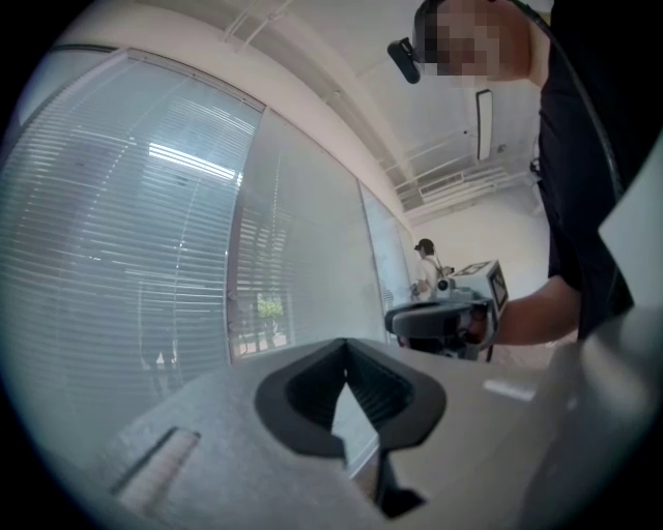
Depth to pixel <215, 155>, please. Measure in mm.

About 468 mm

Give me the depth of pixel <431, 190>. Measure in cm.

About 255.5 cm

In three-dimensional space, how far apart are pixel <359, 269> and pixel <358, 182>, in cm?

About 94.3 cm

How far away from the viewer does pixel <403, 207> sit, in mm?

About 2858 mm

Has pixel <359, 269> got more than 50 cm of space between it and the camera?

Yes

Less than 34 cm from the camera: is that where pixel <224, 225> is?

No

